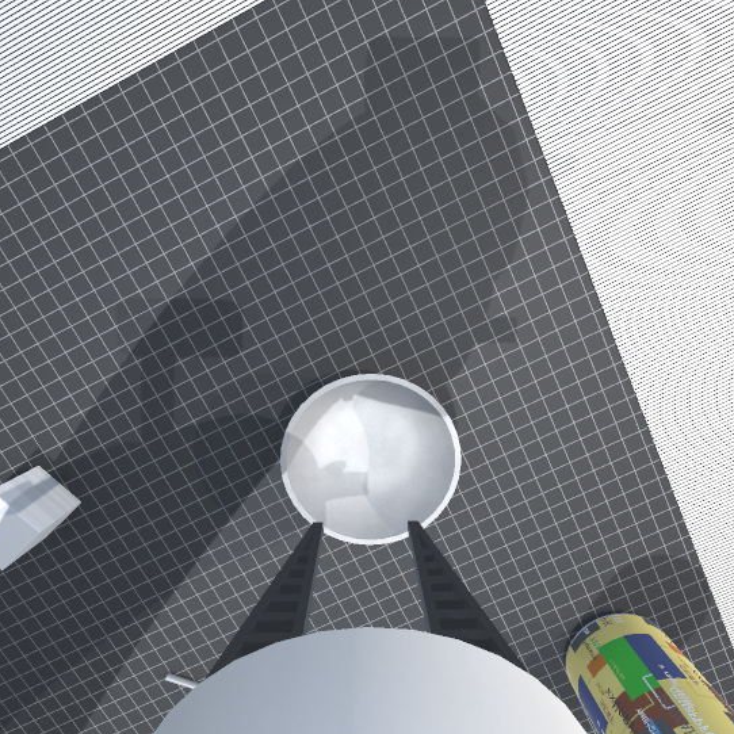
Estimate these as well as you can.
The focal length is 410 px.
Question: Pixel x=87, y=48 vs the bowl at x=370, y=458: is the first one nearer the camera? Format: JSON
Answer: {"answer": false}

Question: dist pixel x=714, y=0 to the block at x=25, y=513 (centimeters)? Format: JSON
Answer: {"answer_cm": 138.4}

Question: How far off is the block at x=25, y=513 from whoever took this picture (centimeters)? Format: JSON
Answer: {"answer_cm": 21.1}

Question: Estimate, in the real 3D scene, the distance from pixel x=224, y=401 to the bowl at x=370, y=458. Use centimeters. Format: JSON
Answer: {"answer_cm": 8.9}

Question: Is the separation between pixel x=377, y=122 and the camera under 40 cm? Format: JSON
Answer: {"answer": true}

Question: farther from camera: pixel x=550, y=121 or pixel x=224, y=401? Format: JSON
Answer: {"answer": "pixel x=550, y=121"}

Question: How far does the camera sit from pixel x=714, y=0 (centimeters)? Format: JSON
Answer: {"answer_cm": 85.2}

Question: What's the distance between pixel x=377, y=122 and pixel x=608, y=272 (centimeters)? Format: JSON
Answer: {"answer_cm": 92.4}

